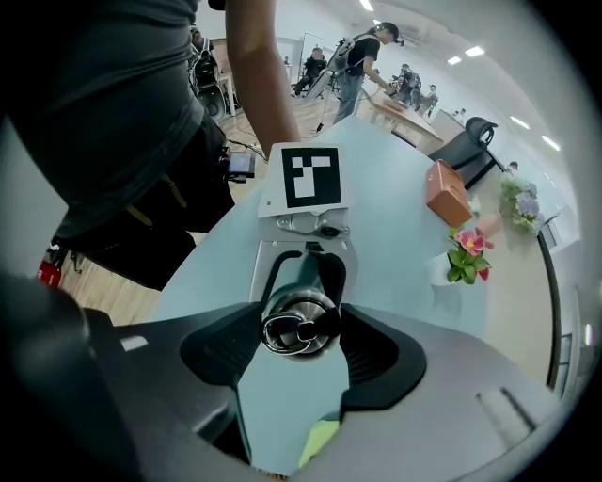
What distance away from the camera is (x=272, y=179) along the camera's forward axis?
0.363ft

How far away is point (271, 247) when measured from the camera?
0.145m

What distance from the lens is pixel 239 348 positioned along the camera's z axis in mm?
61

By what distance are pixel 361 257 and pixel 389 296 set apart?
10.1 cm

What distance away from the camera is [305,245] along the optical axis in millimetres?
153

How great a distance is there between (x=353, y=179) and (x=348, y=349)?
15.32 inches

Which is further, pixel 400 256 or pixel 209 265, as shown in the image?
pixel 400 256

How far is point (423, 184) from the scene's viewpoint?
429 mm

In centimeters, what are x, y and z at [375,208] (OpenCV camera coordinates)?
(18.8, -6.8, 33.6)

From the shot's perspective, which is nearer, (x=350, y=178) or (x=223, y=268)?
(x=223, y=268)

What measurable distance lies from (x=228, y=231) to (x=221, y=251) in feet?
0.138

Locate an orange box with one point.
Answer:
(446, 193)

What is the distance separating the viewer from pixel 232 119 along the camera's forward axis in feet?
5.522

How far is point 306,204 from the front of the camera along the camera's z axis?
0.388 ft

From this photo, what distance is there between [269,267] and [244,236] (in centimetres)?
13.4

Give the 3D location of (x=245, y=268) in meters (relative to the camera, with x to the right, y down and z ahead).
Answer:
(-0.100, 0.059, 0.232)

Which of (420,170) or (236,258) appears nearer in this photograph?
(236,258)

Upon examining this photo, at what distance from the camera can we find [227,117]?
5.550 ft
